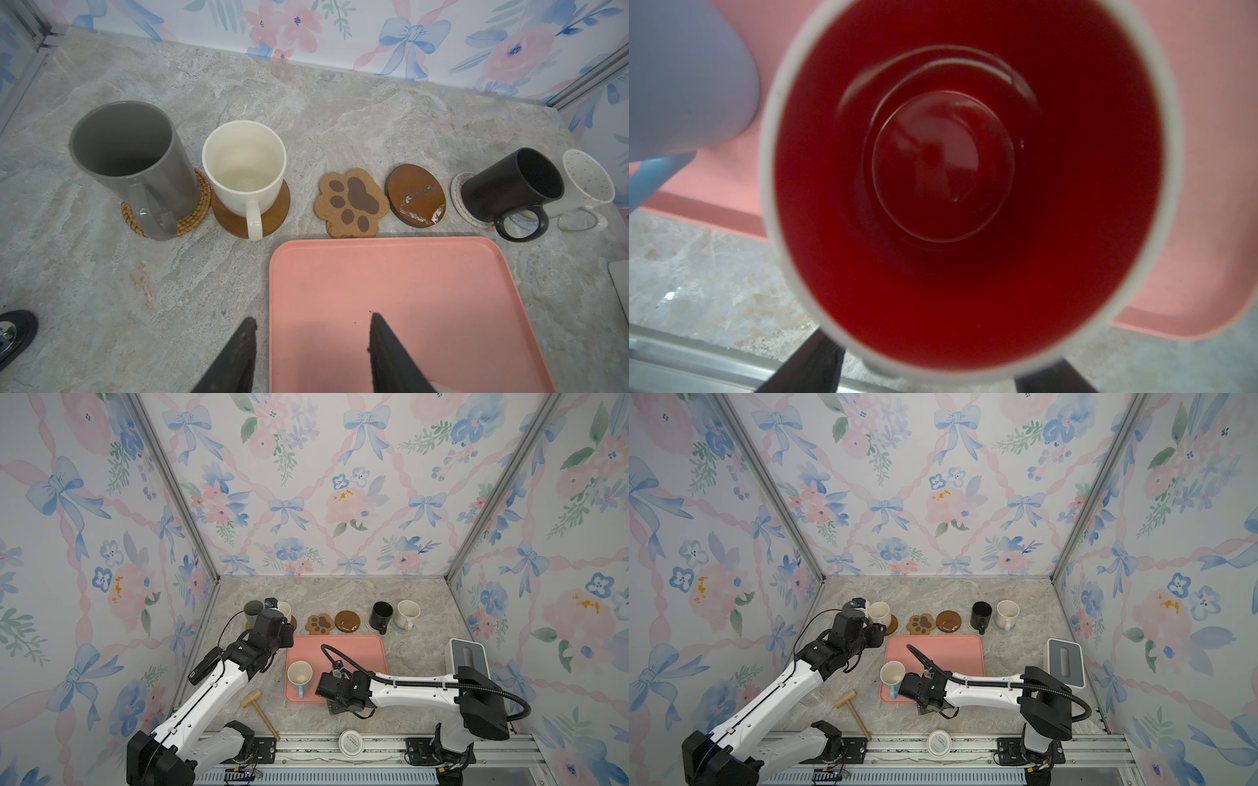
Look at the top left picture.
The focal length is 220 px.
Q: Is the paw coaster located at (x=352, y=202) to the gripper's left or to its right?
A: right
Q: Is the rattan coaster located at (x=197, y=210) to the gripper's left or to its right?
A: left
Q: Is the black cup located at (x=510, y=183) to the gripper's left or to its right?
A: right
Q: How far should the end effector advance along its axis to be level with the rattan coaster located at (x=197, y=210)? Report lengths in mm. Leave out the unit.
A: 191
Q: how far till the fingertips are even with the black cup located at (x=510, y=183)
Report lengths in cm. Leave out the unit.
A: 23.8
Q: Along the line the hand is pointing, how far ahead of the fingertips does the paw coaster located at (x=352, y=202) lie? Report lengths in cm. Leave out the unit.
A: 24.0
